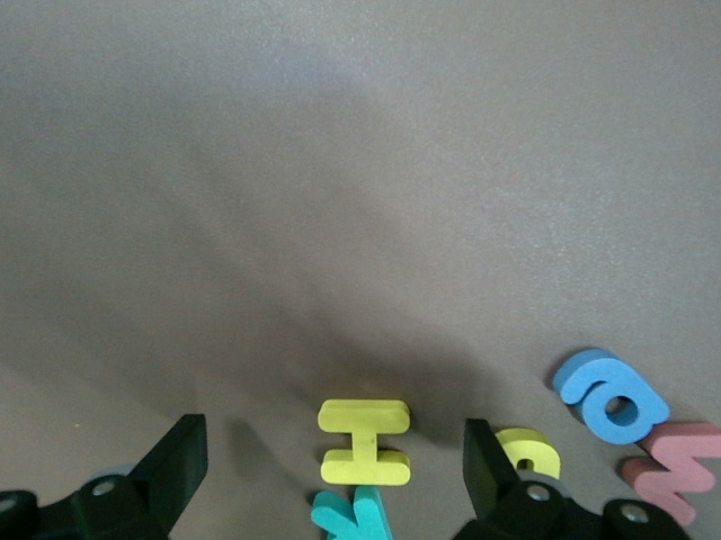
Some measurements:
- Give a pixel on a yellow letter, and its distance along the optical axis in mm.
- column 364, row 442, 150 millimetres
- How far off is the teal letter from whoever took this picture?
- Depth: 160 millimetres.
